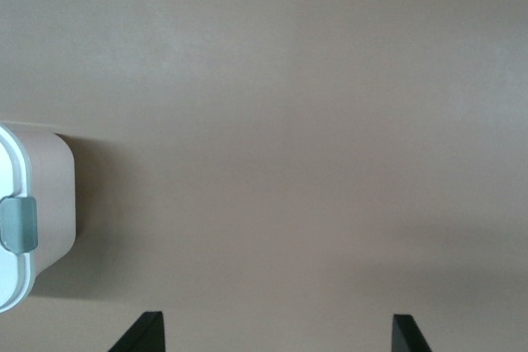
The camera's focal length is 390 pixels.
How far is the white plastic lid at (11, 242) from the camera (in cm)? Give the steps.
Physical span ≈ 20.8 cm
Edge pixels: (11, 132), (11, 307)
Span in the image = 307 - 132 = 175 px
Depth = focal length × physical span / span in the image = 390 × 20.8 / 175 = 46.4 cm
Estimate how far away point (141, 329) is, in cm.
14.2
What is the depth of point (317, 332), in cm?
62.7
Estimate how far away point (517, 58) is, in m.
0.552
